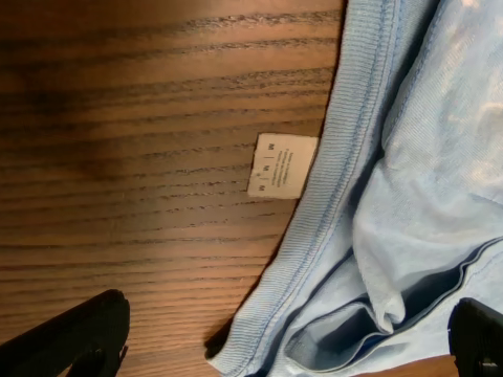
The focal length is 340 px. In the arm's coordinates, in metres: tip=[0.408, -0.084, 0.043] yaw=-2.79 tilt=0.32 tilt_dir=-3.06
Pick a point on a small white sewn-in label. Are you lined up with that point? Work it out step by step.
Small white sewn-in label: pixel (282, 165)
Spot straight below the gripper: (250, 208)
Error right in the image ≈ 0.013 m
Error up in the image ≈ 0.018 m
Image right, in the arm's axes = (cos(yaw), sin(yaw)) = (cos(-2.79), sin(-2.79)) = (-0.939, -0.344)
Image up, in the arm's axes = (-sin(yaw), cos(yaw)) = (0.344, -0.939)
Move = error right × image right + error up × image up = 0.013 × (-0.939, -0.344) + 0.018 × (0.344, -0.939) = (-0.006, -0.021) m
Target = tip + move = (0.408, -0.084) + (-0.006, -0.021) = (0.402, -0.105) m
Distance to move = √((-0.006)² + (-0.021)²) = 0.022 m
Lined up (within 0.02 m)? 0.022 ≥ 0.02, so no
